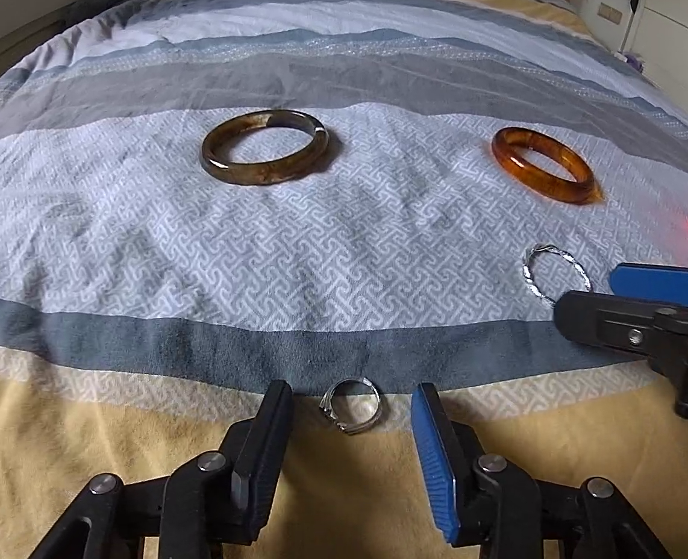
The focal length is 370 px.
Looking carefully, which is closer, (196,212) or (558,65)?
(196,212)

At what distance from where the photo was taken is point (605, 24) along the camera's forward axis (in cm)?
125.3

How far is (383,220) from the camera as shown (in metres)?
0.166

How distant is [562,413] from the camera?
4.41 inches

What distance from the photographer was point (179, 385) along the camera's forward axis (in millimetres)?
112

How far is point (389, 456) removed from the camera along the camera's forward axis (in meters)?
0.104

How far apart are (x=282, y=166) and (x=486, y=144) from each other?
133 millimetres

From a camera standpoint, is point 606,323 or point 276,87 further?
point 276,87

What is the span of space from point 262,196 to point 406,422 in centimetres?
12.2

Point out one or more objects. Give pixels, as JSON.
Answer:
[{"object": "twisted bangle", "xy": [553, 250]}, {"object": "small silver ring", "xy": [351, 412]}]

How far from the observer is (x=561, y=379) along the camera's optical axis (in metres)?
0.120

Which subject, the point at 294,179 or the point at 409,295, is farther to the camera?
the point at 294,179

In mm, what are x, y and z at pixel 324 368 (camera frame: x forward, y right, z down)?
(122, -7, 30)

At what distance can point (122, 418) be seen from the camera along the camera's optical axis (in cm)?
10.2

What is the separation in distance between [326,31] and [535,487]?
1.691 ft

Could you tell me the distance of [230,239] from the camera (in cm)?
15.5

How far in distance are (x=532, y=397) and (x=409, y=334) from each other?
0.052 meters

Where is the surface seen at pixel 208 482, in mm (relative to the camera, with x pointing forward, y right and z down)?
(66, -29, 42)
